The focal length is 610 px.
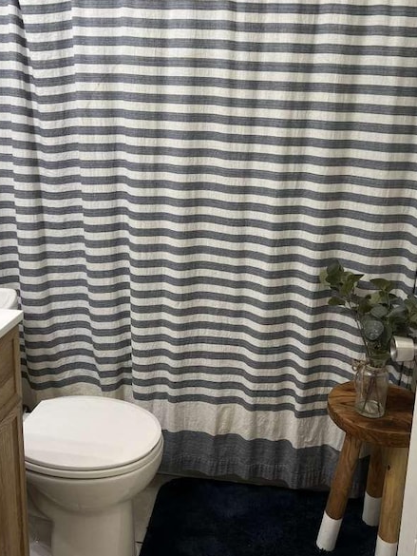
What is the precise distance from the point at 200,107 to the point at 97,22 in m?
0.40

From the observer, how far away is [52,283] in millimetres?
2105

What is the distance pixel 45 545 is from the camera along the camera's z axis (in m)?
1.93

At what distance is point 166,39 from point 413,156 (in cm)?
82

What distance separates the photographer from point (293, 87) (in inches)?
69.8

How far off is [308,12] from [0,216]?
119cm

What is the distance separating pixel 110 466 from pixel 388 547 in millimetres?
837

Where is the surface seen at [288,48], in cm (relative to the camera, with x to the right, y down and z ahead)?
(23, -67, 174)

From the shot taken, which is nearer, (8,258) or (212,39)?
(212,39)

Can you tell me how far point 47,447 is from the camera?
1.70 m

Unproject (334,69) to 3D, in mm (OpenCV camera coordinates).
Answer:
(367, -604, 1732)

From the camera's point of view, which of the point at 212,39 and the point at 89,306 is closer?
the point at 212,39

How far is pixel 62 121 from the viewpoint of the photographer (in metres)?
1.92

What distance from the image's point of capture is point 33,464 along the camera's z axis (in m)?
1.65

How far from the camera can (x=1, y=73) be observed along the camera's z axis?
1903 mm

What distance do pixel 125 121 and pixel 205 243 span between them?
46 cm

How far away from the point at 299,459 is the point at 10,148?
1429 mm

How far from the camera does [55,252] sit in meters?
2.07

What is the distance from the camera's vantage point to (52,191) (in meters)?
2.00

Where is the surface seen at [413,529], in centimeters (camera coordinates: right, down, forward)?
(41, 50, 124)
